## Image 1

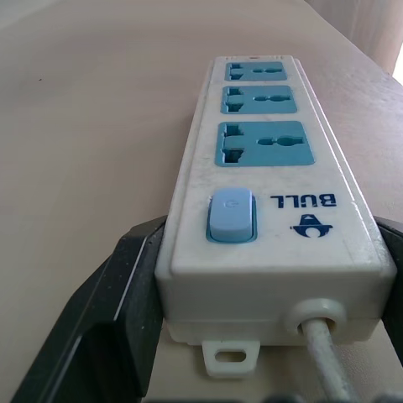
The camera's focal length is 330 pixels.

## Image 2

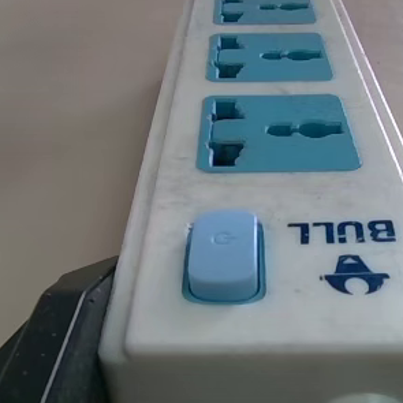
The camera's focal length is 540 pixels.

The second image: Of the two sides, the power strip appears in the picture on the right.
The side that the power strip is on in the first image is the right.
